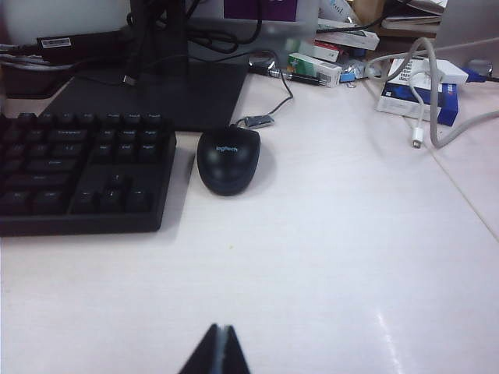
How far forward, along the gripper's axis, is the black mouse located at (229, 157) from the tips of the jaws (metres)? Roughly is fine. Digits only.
0.23
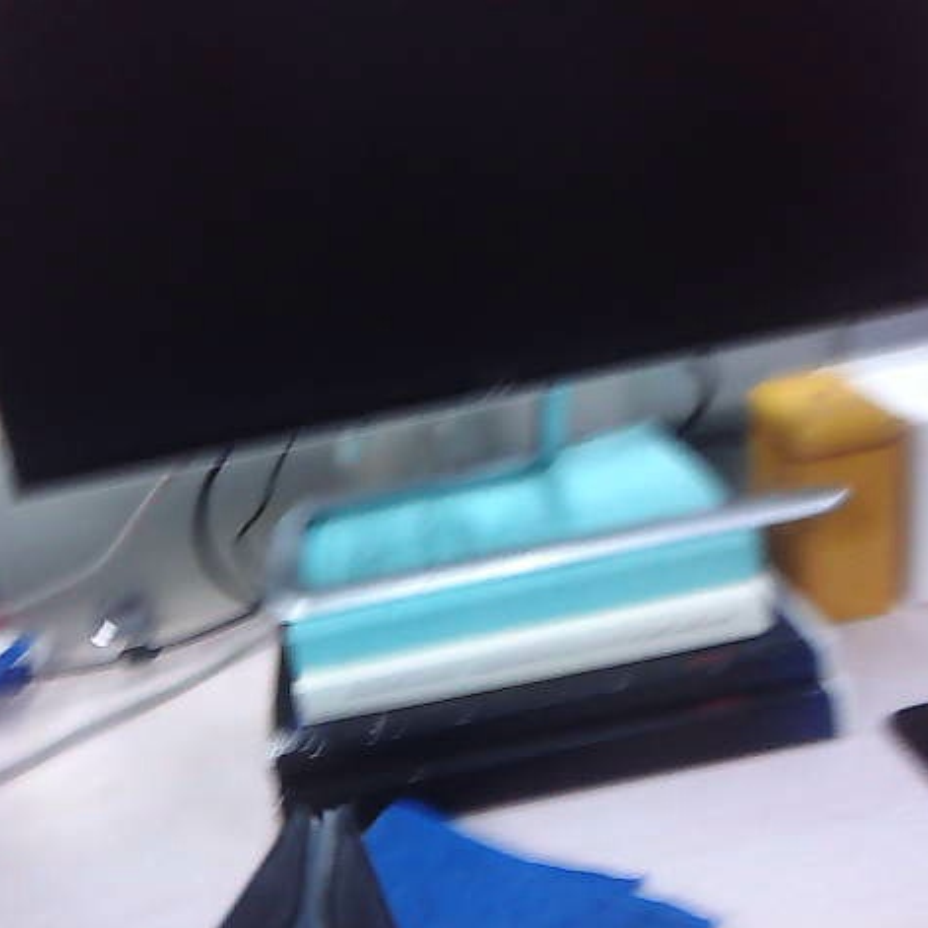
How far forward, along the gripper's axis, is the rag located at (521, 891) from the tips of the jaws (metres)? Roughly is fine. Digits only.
0.18
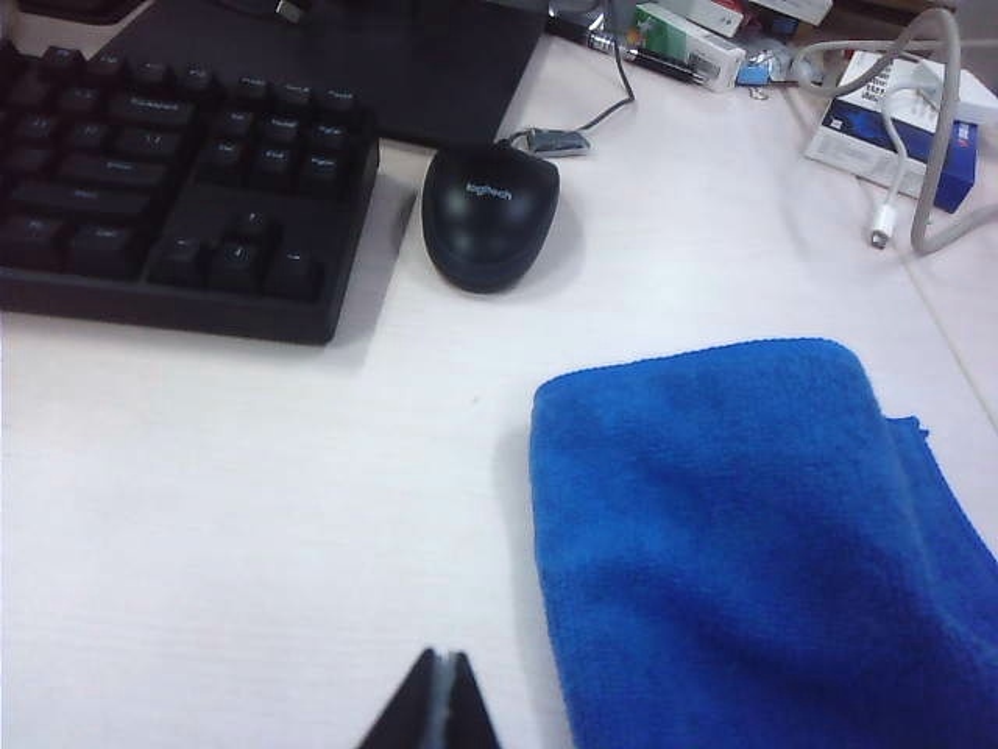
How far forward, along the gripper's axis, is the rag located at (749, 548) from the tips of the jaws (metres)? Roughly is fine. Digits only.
0.08
